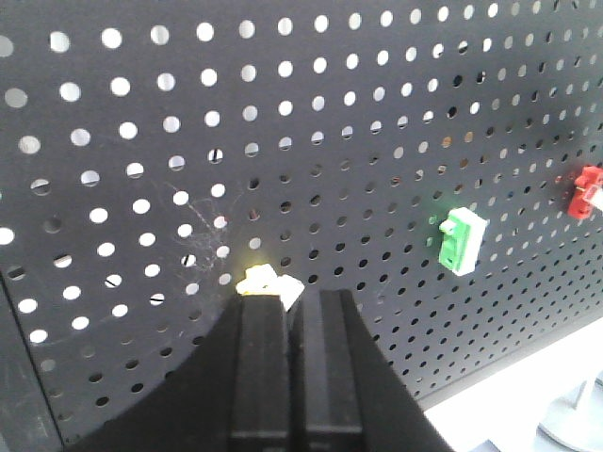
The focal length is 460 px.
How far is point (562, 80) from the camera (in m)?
0.268
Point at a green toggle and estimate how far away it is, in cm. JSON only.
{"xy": [462, 240], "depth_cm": 25.7}
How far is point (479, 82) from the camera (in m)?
0.237
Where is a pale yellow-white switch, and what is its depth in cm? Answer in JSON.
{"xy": [268, 281], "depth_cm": 21.8}
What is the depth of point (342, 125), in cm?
21.0
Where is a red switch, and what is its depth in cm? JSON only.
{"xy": [586, 191], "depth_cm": 30.8}
